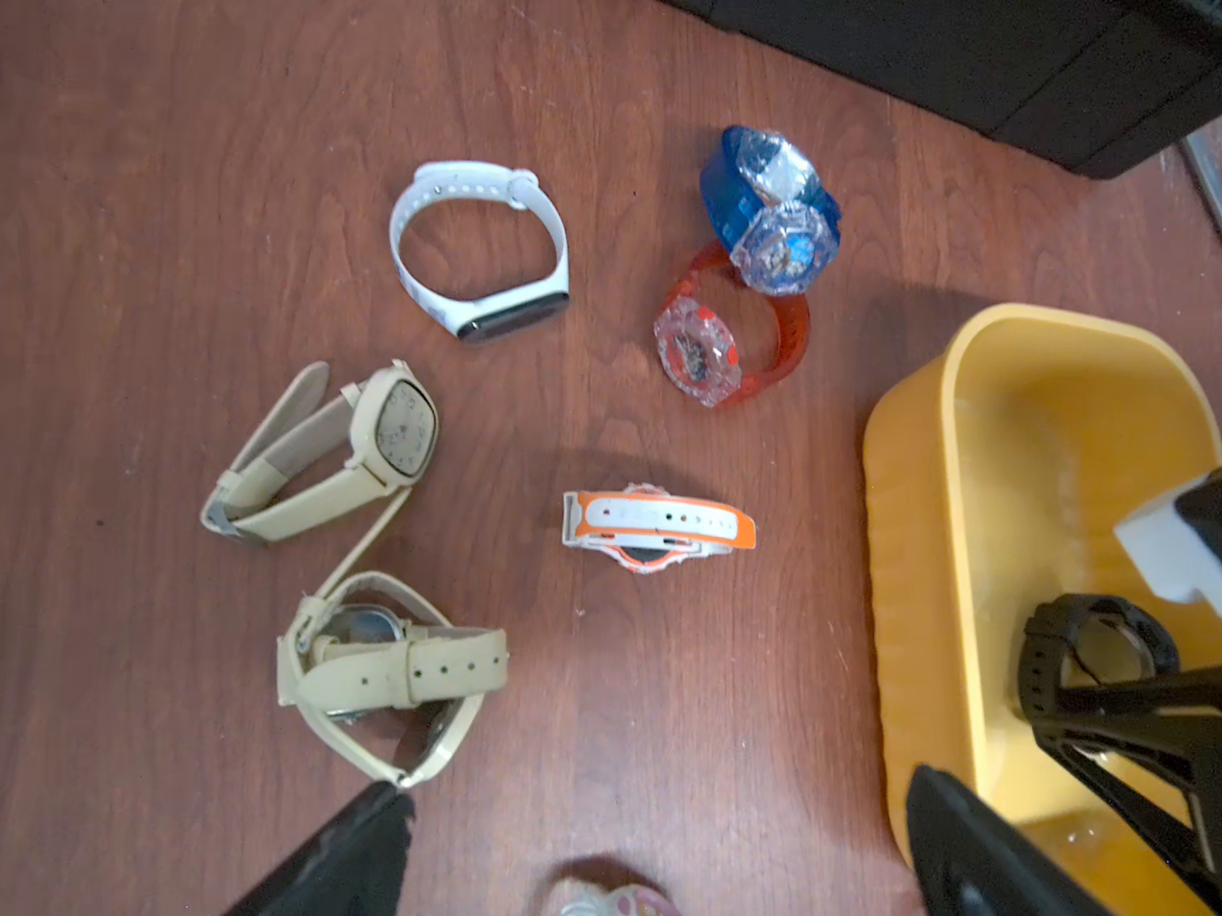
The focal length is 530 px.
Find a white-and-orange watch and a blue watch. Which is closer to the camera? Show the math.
White-and-orange watch: at (647, 526), depth ≈ 18.3 cm
Blue watch: at (774, 212), depth ≈ 20.6 cm
Compare the depths: 18.3 < 20.6
Closer: white-and-orange watch
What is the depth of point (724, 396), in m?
0.221
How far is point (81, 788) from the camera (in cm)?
15.6
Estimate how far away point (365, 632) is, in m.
0.180
